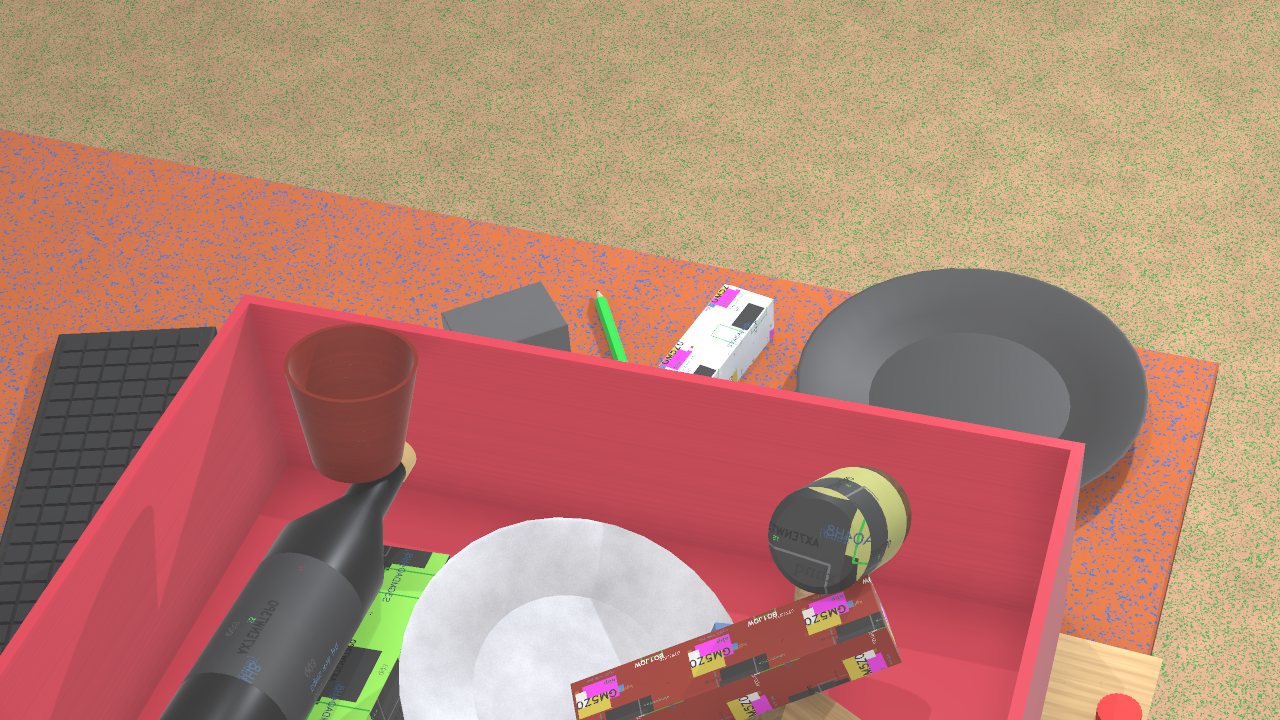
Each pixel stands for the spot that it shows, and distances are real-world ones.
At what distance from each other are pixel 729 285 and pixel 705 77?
1.350 meters

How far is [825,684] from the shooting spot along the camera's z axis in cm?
128.8

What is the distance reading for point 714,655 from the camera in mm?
1291

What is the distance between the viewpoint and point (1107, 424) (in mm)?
1577

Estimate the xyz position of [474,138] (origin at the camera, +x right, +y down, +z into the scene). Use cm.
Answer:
(-23.0, -30.8, 291.0)

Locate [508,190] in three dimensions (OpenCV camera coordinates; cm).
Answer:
(-17.7, -22.8, 282.0)

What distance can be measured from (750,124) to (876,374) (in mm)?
1297

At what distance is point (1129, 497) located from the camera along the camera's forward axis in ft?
5.056

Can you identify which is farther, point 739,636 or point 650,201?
point 650,201

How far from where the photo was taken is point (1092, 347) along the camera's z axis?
163.8cm

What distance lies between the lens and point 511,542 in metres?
1.373

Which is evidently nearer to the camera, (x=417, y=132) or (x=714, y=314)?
(x=714, y=314)

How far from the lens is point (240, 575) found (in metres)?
1.531

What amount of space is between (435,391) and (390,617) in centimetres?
18.3

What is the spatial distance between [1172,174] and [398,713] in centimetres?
170.2

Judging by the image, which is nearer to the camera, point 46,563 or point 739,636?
point 739,636

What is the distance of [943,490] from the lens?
4.614 ft
